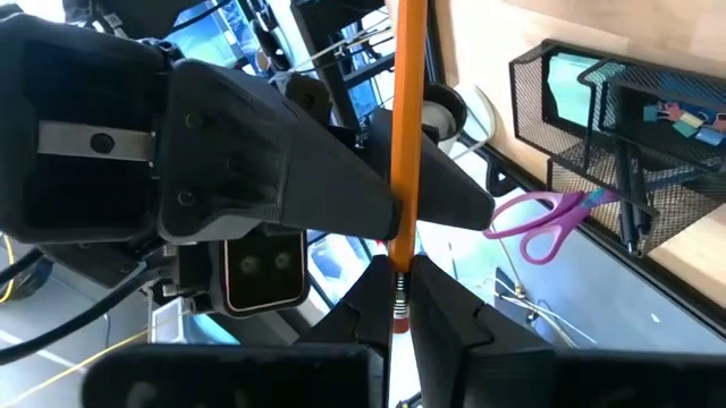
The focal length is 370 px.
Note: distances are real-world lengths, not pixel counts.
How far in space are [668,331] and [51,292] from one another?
4.01 meters

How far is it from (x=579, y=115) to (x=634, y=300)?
6.353 ft

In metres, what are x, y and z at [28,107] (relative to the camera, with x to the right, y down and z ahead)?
(-0.093, -0.028, 0.100)

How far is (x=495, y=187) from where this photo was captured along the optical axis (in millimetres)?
630

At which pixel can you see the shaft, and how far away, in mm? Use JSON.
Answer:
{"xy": [405, 125], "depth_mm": 90}

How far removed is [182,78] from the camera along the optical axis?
0.355 feet

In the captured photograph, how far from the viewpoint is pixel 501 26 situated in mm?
448

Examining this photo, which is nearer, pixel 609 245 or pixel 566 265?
pixel 609 245

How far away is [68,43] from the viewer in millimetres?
104

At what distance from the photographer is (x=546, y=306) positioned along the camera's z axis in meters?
2.83

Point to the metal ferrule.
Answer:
(399, 297)

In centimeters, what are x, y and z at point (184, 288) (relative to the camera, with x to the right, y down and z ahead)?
(-8.2, 3.6, 16.4)

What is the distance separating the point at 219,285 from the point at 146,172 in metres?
0.06

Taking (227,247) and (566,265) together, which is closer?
(227,247)

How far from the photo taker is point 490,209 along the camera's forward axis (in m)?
0.12

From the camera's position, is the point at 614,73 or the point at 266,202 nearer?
the point at 266,202

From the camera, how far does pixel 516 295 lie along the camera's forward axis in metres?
3.20

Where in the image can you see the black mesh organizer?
(614, 125)

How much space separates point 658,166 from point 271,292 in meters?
0.32

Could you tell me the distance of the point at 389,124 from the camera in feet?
0.50
